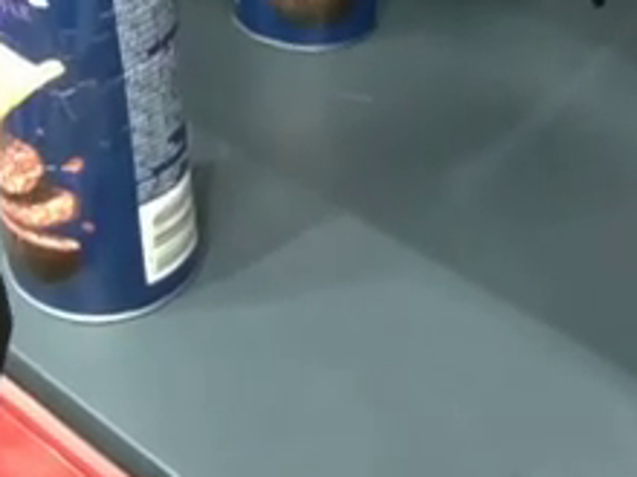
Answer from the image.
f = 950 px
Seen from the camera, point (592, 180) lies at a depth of 37 cm.
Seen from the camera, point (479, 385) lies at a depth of 30 cm.
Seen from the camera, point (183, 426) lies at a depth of 28 cm.
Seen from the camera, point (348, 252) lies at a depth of 34 cm.
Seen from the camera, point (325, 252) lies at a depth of 33 cm.
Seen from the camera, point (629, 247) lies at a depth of 35 cm.
